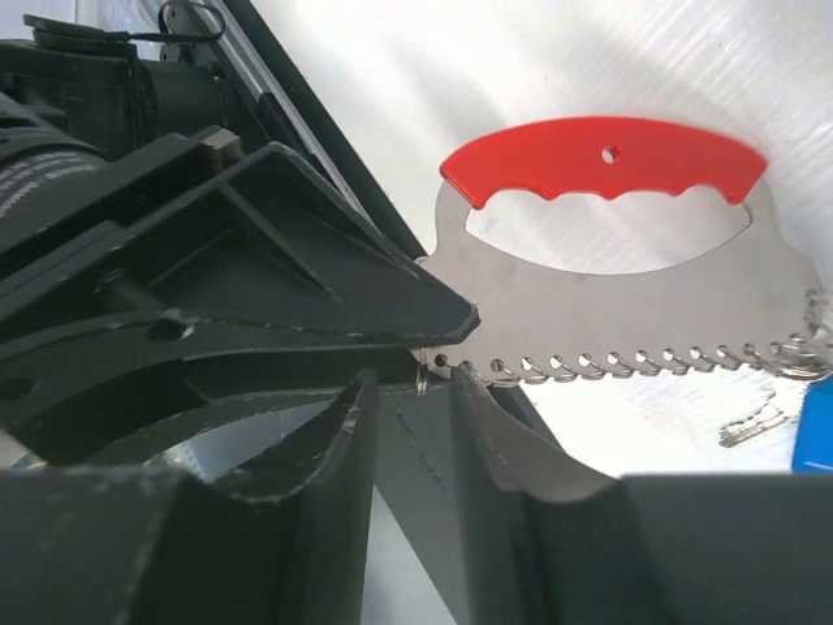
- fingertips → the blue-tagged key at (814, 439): 155 mm.
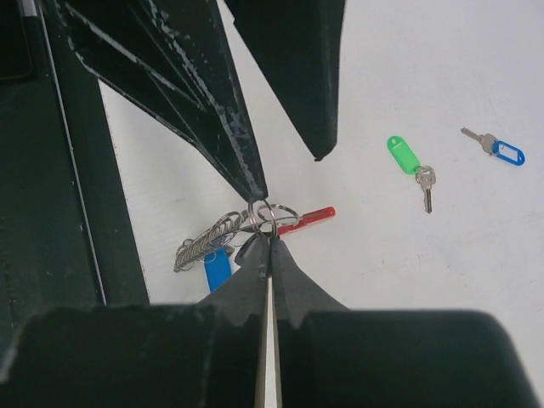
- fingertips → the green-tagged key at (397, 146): 272 mm.
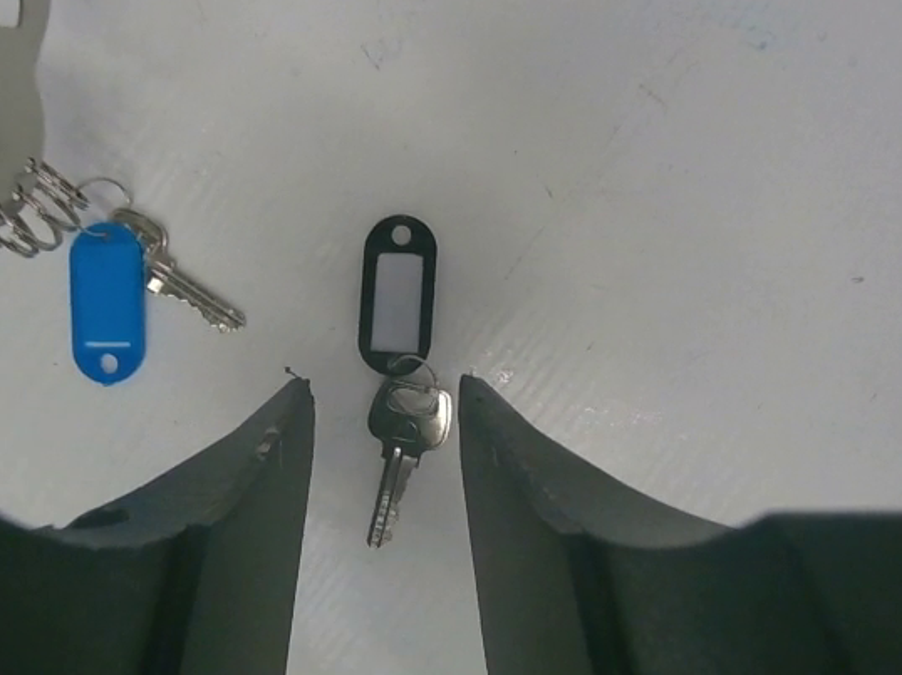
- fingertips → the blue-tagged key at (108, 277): 99 mm.
